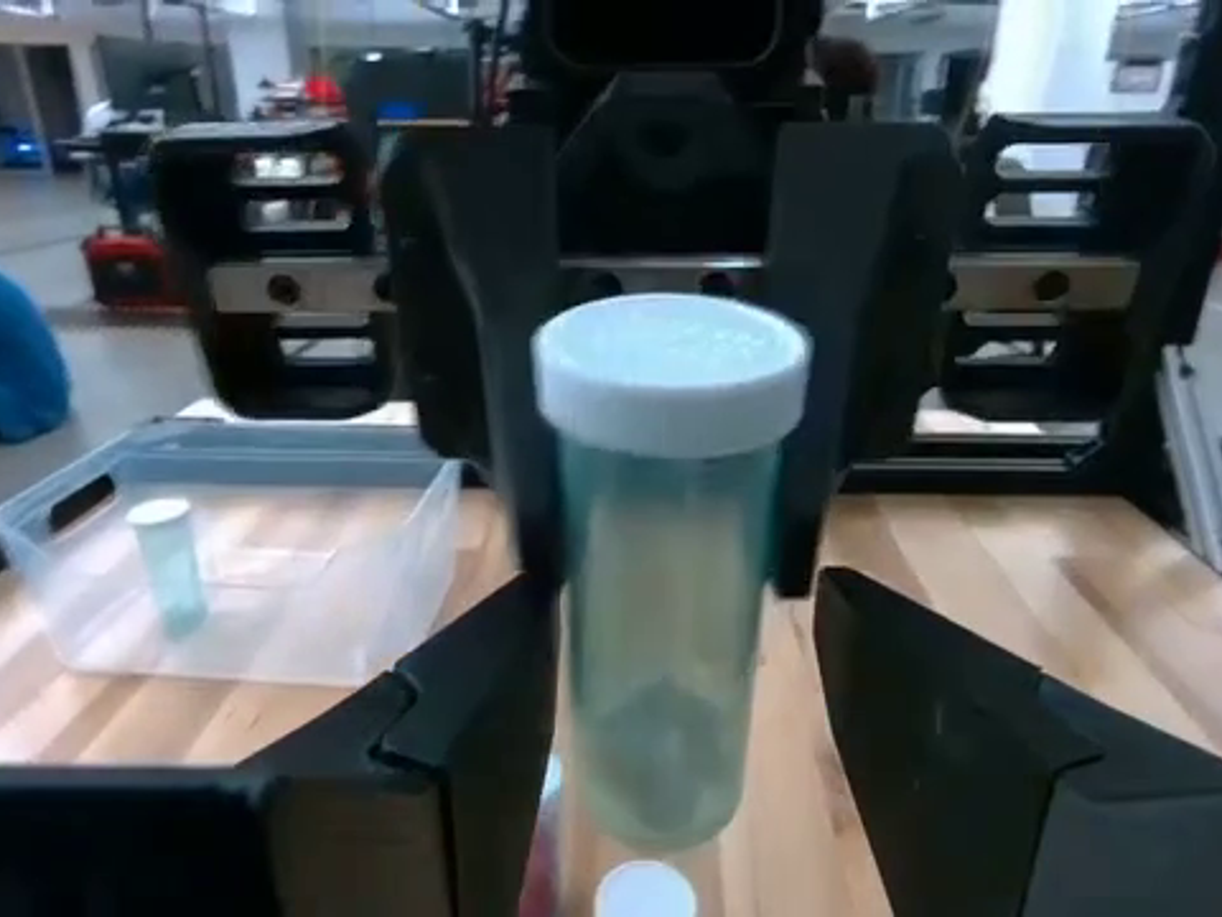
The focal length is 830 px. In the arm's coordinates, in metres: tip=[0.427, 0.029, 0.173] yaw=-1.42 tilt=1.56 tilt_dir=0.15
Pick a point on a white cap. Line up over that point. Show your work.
White cap: at (673, 378)
Spot straight below the gripper: (702, 608)
Offset right in the picture ~ -0.005 m
Offset up in the picture ~ -0.017 m (as if seen from straight overhead; perspective puts the point's pixel above the landing spot)
Picture right, in the arm's axes = (cos(yaw), sin(yaw)) = (cos(-1.42), sin(-1.42)) = (0.150, -0.989)
Picture up, in the arm's axes = (-sin(yaw), cos(yaw)) = (0.989, 0.150)
Move = offset right * picture right + offset up * picture up = -0.005 * (0.150, -0.989) + (-0.017) * (0.989, 0.150) = (-0.018, 0.002) m
New position = tip + move = (0.427, 0.029) + (-0.018, 0.002) = (0.409, 0.031) m
Length of the move = sqrt((-0.018)**2 + 0.002**2) = 0.018 m
Lined up before moving (within 0.02 m)? 0.018 < 0.02, so yes
